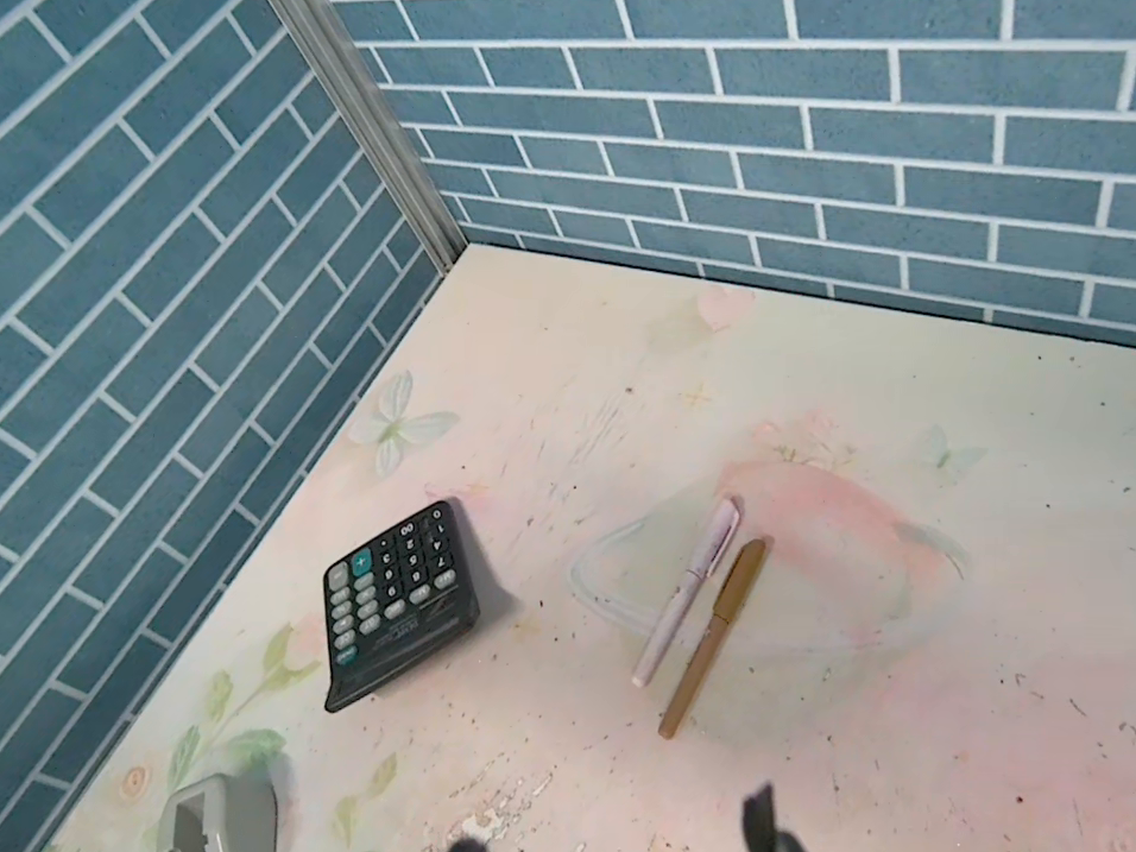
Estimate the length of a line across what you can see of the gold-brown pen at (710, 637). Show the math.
Physical size ≈ 14.1 cm
Endpoints: (662, 735), (761, 537)
Size in pixels = sqrt((761 - 662)^2 + (735 - 537)^2) = 221 px
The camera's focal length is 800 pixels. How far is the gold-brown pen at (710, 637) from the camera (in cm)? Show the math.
Distance = focal length * physical size / size in pixels = 800 * 14.1 / 221 = 51.0 cm
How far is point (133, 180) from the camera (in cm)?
62.8
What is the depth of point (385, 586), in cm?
62.6
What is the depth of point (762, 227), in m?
0.66
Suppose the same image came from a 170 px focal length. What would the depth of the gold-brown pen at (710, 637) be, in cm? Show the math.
Distance = focal length * physical size / size in pixels = 170 * 14.1 / 221 = 10.8 cm
